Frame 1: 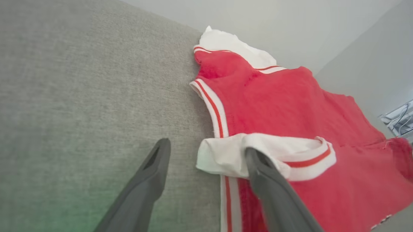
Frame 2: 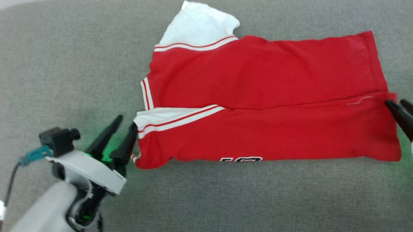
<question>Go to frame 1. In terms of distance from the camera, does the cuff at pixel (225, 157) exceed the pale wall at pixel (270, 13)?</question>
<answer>No</answer>
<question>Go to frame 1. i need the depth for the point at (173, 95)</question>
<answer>0.161m</answer>
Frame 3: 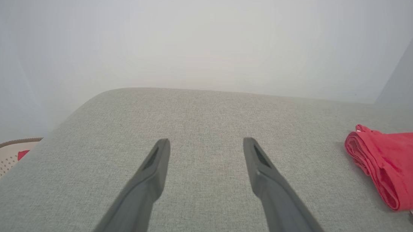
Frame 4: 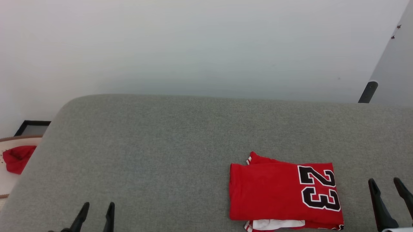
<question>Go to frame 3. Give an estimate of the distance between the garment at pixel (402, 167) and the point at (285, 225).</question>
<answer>0.283m</answer>
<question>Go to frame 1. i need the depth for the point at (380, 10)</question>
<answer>0.523m</answer>
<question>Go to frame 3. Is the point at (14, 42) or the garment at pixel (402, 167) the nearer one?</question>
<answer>The garment at pixel (402, 167)</answer>
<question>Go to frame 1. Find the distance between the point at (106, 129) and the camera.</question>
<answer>0.117m</answer>
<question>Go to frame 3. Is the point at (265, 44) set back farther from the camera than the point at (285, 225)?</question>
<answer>Yes</answer>
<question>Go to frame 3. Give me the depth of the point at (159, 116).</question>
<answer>0.368m</answer>
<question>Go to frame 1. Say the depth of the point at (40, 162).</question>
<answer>0.092m</answer>
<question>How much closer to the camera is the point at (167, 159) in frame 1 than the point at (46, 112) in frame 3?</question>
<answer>0.696m</answer>
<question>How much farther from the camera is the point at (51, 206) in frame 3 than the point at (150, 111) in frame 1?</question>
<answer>0.065m</answer>
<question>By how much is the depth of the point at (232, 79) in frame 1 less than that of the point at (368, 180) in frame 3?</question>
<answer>0.066m</answer>
